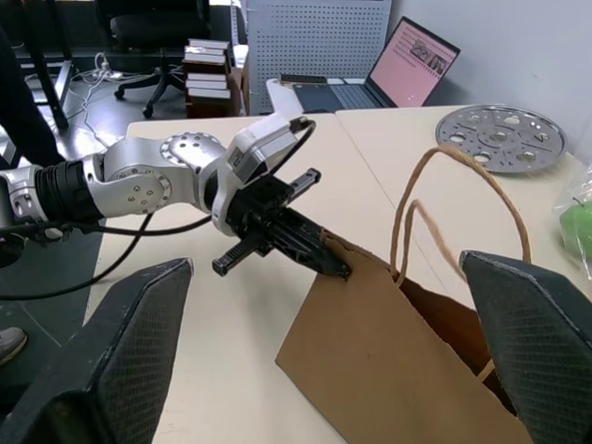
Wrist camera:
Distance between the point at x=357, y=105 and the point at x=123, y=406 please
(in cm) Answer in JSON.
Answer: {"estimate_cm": 105.9}
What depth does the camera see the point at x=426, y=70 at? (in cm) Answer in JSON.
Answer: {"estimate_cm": 106.3}
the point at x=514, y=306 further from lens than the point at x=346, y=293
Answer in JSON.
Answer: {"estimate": false}
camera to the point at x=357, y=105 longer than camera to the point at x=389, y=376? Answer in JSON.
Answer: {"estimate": true}
